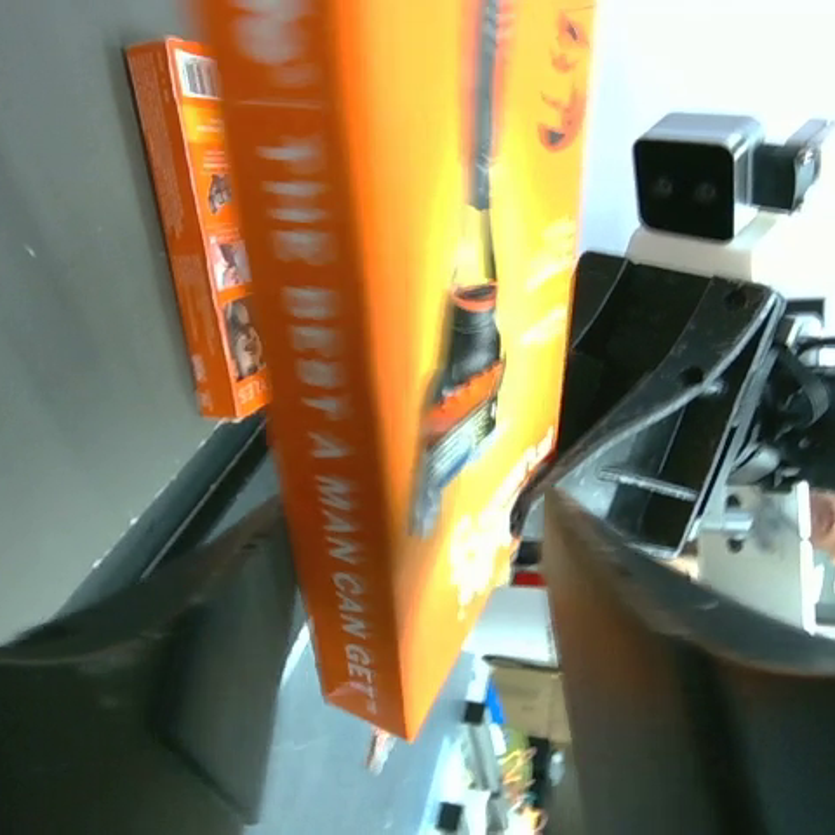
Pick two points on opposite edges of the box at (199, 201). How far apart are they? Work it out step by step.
Actual size ≈ 17.3 cm
Opposite edges: (166, 40), (244, 416)
Size in the image = √((244 - 166)² + (416 - 40)²) = 384 px
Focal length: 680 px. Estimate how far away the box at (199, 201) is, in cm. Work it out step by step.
Distance from the camera = focal length · actual size / size in the image = 680 · 17.3 / 384 = 30.6 cm
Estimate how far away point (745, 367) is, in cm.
23.0
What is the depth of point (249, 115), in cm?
8.8
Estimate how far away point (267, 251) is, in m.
0.099
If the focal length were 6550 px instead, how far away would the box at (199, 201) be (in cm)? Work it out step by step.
Distance from the camera = focal length · actual size / size in the image = 6550 · 17.3 / 384 = 295.1 cm
